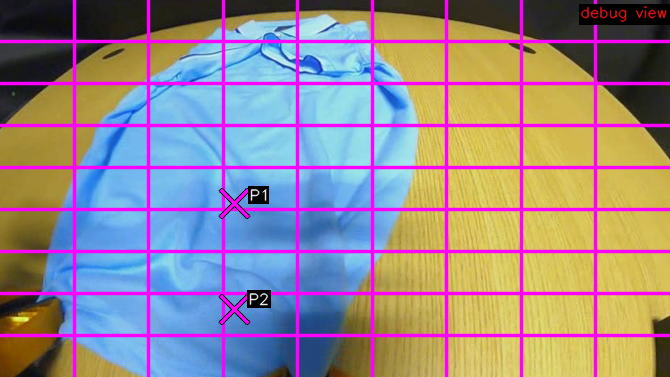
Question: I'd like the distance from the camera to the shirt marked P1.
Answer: 8 inches

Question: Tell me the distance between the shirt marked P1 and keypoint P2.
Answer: 3 inches

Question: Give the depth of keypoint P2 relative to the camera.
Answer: 6 inches

